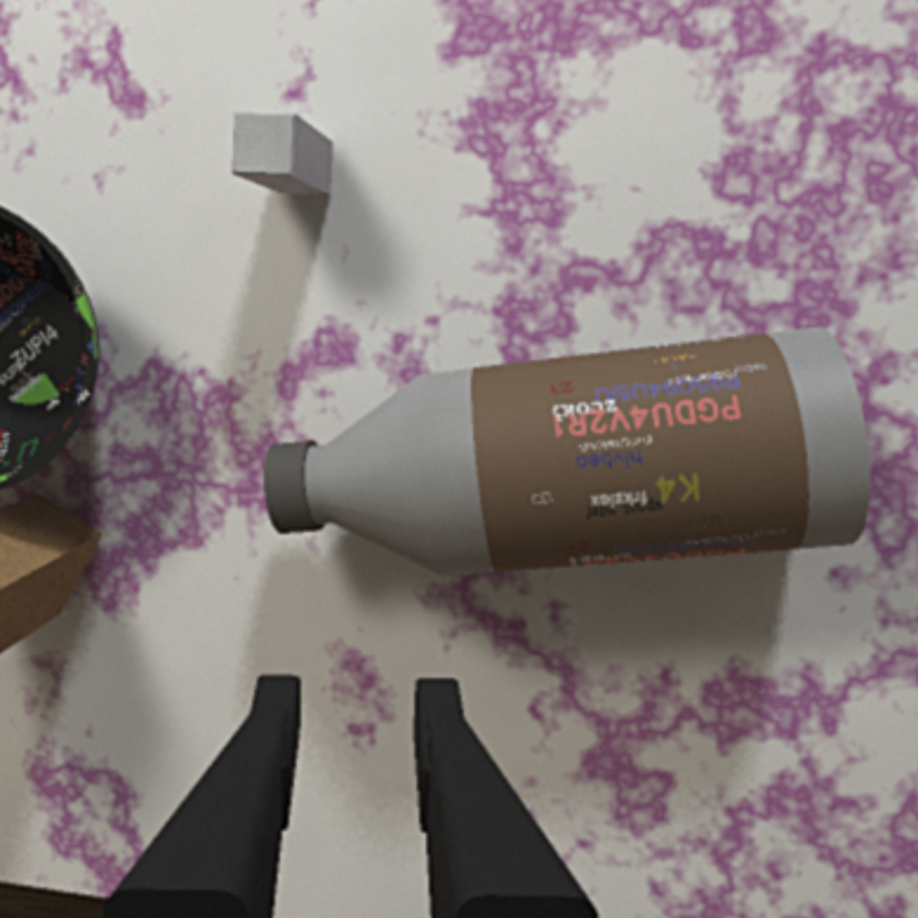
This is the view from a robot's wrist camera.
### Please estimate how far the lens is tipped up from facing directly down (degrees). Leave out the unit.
12

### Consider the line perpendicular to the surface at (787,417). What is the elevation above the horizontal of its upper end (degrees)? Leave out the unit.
69

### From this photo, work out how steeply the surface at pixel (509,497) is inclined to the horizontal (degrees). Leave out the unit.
5

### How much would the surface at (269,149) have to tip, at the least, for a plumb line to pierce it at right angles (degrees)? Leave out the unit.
0

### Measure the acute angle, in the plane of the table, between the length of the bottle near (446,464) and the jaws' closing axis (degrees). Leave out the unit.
9

